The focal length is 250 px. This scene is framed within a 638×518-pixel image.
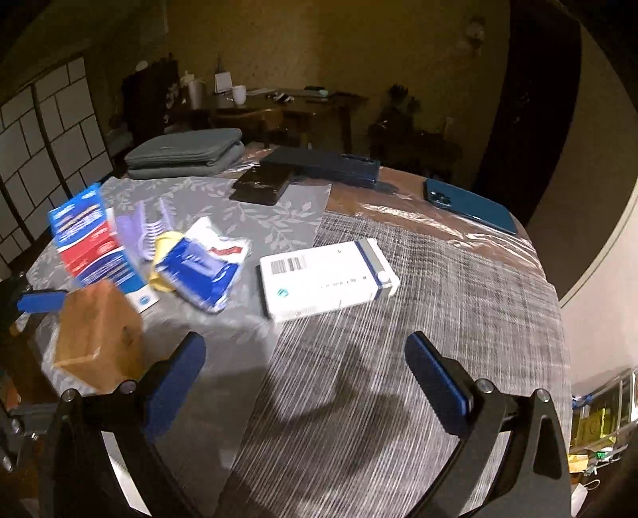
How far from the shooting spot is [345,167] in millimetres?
288

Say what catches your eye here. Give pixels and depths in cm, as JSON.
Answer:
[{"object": "grey woven placemat", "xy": [459, 303], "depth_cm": 17.5}, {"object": "dark phone", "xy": [261, 183], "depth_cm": 25.0}]

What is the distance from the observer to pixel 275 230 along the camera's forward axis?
0.751 ft

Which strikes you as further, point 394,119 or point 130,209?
point 394,119

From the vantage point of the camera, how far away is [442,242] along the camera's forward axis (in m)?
0.221

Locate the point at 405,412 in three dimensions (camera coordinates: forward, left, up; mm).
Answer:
(123, -60, -88)

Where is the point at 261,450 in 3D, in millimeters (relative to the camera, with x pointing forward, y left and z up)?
(110, 26, -103)

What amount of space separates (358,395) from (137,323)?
0.162m

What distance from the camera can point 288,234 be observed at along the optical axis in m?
0.225

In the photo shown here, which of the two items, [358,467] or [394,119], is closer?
[358,467]

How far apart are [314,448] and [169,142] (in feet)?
1.494

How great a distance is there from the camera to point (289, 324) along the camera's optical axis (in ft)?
0.544

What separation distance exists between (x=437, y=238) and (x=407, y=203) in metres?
0.061

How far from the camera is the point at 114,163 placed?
7.017 feet

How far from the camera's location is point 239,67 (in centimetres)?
150.0

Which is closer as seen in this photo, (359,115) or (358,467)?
(358,467)

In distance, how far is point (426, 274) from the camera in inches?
7.68

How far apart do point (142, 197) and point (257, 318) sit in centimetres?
27.1
